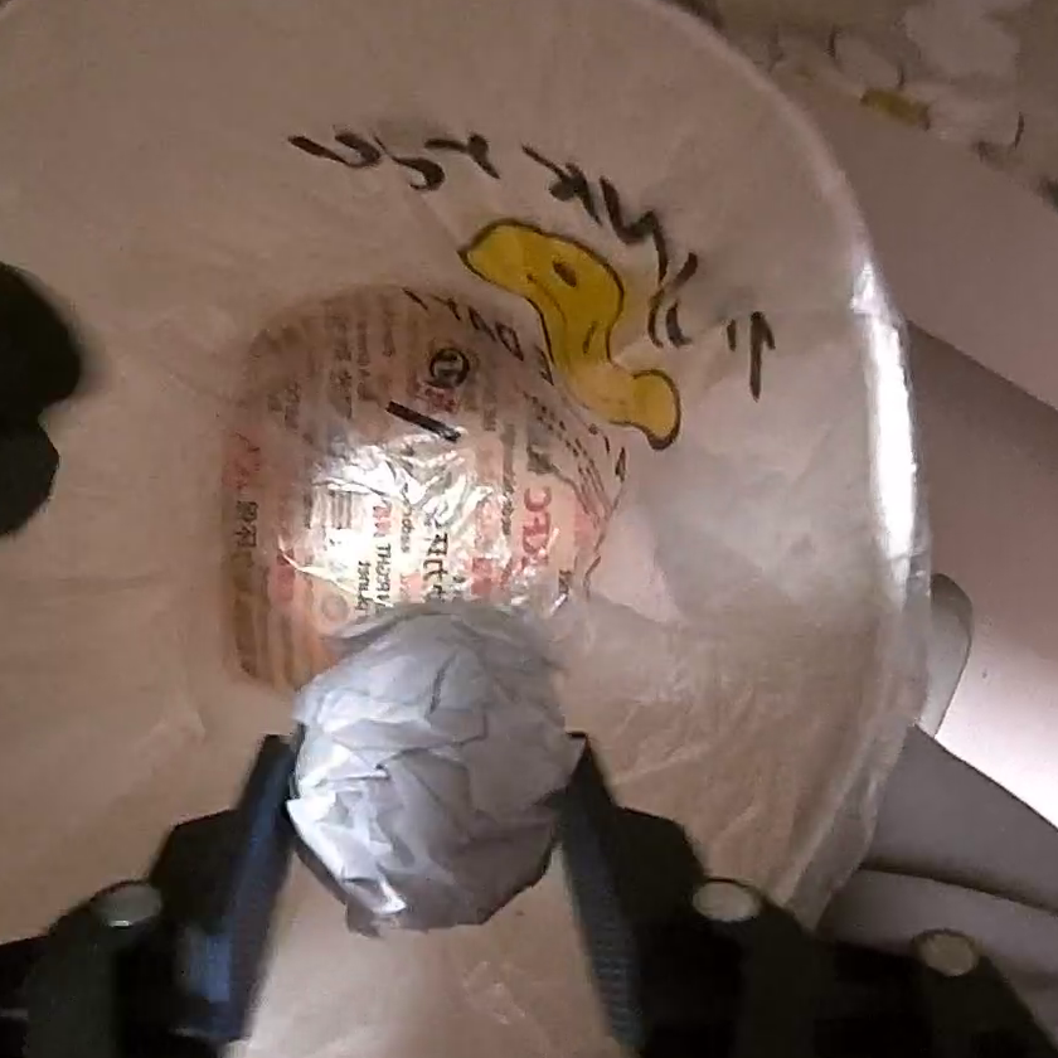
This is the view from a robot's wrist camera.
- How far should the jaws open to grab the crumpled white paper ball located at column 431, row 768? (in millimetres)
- 39 millimetres
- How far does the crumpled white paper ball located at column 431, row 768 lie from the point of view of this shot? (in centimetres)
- 10 centimetres
